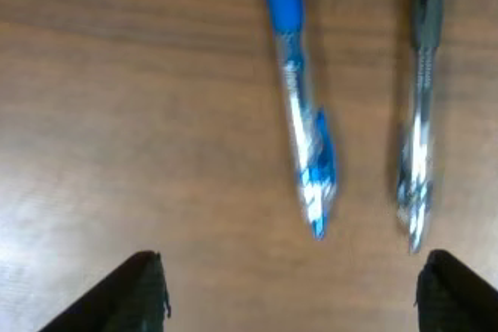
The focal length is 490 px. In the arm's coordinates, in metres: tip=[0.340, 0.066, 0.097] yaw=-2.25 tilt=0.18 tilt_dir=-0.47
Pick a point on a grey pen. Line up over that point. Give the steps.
Grey pen: pixel (415, 176)
Spot straight below the gripper: (309, 116)
Gap right in the image ≈ 0.043 m
Gap up in the image ≈ -0.023 m
Image right, in the arm's axes = (cos(yaw), sin(yaw)) = (cos(-2.25), sin(-2.25)) = (-0.628, -0.778)
Image up, in the arm's axes = (-sin(yaw), cos(yaw)) = (0.778, -0.628)
Move = gap right * image right + gap up * image up = 0.043 * (-0.628, -0.778) + (-0.023) * (0.778, -0.628) = (-0.045, -0.019) m
Target = tip + move = (0.340, 0.066) + (-0.045, -0.019) = (0.295, 0.047) m
Length of the move = sqrt((-0.045)^2 + (-0.019)^2) = 0.049 m
Lined up already (within 0.02 m)? 0.049 >= 0.02, so no
